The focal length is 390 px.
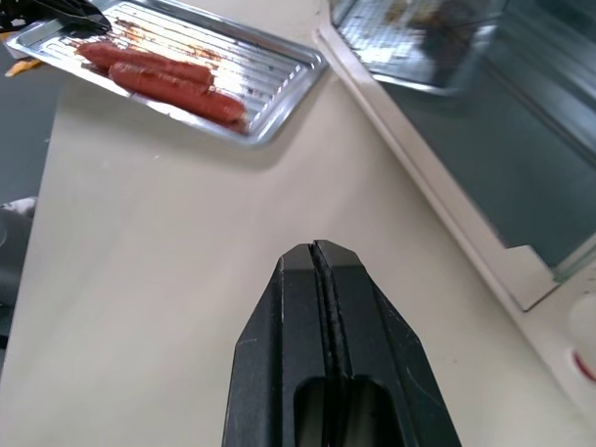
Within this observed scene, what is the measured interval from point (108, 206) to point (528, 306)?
0.26m

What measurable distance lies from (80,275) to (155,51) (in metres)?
0.22

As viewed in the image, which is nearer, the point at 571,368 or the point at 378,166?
the point at 571,368

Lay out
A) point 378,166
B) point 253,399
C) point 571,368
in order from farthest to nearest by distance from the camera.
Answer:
point 378,166 > point 571,368 > point 253,399

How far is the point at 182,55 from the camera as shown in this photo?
0.35m

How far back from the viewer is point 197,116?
0.29 m

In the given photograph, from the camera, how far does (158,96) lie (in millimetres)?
286

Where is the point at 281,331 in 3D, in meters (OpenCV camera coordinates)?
(-0.003, 0.018, 0.065)

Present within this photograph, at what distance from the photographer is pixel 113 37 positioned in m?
0.36

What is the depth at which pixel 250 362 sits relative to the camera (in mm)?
63

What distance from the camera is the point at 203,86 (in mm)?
294

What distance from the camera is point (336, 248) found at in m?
0.09

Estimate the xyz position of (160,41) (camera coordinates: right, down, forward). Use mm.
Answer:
(-129, -170, 357)

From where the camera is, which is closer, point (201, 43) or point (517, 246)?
point (517, 246)

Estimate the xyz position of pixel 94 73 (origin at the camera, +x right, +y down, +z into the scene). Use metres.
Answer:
(-0.160, -0.118, 0.299)

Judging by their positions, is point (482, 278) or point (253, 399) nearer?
point (253, 399)

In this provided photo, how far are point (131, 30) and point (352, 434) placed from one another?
1.345ft

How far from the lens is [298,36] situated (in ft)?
1.36

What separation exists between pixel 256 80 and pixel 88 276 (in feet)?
0.68

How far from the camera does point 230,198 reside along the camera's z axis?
0.27m

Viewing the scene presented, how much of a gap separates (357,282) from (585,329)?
130 millimetres

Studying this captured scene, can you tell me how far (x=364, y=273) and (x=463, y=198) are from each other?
0.514 feet

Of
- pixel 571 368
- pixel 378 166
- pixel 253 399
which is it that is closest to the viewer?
pixel 253 399
